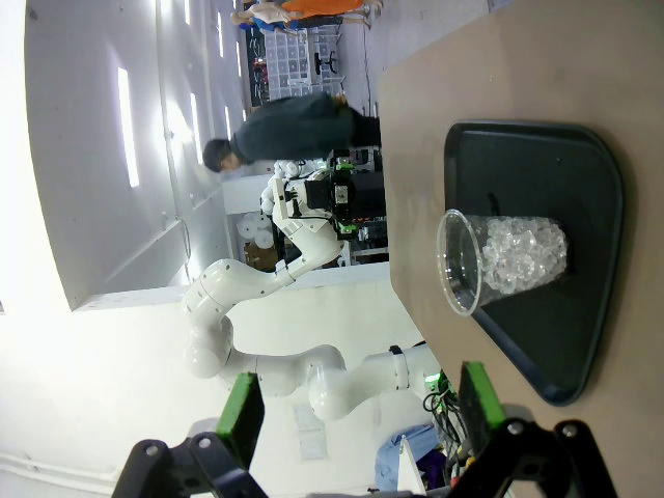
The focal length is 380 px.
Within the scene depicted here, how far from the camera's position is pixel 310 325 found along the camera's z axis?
197.7 cm

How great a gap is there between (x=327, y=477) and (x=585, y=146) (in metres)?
2.86

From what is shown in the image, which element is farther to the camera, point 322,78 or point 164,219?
point 322,78

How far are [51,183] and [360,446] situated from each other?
268.6 cm

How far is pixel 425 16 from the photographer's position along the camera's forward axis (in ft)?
7.42

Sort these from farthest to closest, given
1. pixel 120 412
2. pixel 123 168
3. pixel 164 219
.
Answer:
1. pixel 164 219
2. pixel 123 168
3. pixel 120 412

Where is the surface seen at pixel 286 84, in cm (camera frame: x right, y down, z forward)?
(-86.8, -334.5, 647.2)

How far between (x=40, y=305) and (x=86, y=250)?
1.703 feet

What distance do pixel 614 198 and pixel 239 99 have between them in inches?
309.97

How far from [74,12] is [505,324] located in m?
3.04

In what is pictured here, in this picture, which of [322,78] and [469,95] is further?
[322,78]

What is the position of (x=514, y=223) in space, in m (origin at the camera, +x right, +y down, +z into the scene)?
(0.158, -0.032, 0.295)

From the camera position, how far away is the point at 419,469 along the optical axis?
6.924ft

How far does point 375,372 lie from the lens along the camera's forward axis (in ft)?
2.95

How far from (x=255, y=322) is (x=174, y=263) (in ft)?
7.20

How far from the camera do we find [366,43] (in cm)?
418.3

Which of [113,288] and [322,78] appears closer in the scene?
[113,288]

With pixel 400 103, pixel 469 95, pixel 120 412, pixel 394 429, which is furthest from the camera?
pixel 394 429

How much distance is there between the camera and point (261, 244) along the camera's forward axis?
22.110 ft

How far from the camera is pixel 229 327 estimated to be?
2.975 feet

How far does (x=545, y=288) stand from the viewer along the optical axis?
337mm

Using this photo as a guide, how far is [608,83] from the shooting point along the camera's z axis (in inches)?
7.93

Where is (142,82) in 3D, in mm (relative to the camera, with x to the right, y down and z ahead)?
(-1844, -1729, 2983)
